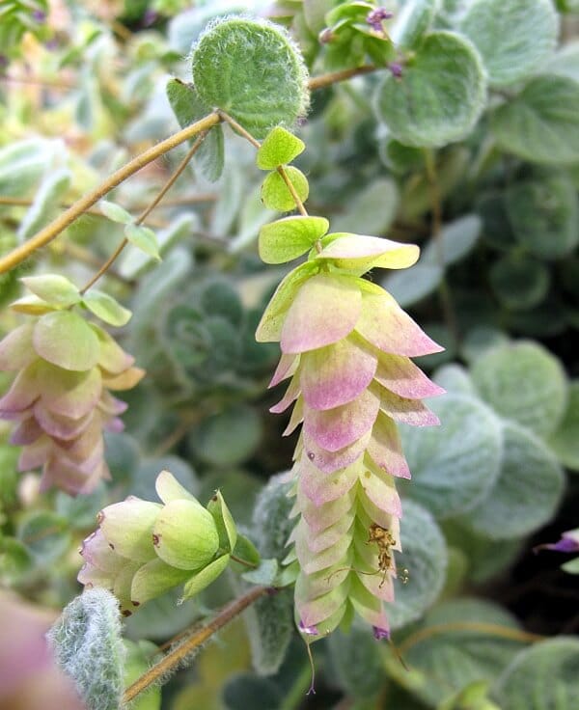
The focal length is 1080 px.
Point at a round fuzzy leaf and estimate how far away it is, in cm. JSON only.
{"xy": [457, 649], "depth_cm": 19.4}
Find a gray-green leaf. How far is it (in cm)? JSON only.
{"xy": [454, 456], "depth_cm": 18.1}
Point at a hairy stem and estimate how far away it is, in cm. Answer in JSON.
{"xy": [440, 247], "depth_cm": 21.8}
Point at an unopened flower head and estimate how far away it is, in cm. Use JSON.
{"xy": [155, 546], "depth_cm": 12.5}
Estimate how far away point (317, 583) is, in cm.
12.8
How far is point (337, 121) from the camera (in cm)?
24.9
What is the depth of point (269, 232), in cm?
12.7
